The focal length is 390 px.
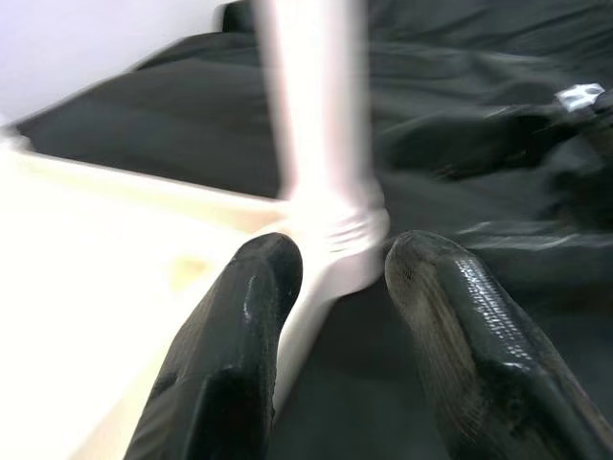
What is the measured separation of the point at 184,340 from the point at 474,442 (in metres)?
0.049

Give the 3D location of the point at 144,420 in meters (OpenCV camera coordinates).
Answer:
(-0.025, 0.028, 0.059)

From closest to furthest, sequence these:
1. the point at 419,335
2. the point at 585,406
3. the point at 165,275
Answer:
the point at 585,406 → the point at 419,335 → the point at 165,275

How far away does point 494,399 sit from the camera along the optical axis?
5.7 cm

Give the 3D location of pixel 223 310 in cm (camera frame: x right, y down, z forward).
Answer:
(-1.4, 1.3, 6.6)

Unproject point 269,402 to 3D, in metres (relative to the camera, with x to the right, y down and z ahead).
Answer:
(-0.007, 0.029, 0.067)

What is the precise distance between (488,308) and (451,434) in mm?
23

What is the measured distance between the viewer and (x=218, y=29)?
2.688 ft

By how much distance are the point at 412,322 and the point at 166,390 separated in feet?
0.169

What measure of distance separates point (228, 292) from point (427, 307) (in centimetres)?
3.7

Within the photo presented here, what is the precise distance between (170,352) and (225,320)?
11 millimetres

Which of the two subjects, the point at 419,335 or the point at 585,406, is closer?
the point at 585,406

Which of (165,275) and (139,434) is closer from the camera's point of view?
(139,434)

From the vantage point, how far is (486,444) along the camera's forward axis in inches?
2.37

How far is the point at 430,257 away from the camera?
76mm

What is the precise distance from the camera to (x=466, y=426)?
0.063 metres

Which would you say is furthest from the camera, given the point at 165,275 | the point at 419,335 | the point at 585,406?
the point at 165,275

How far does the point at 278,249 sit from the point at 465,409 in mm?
49

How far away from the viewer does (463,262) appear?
2.85 inches

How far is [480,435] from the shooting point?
0.061 meters

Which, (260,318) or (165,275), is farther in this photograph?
(165,275)

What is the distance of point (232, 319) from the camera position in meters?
0.064

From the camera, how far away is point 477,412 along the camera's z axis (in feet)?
0.198
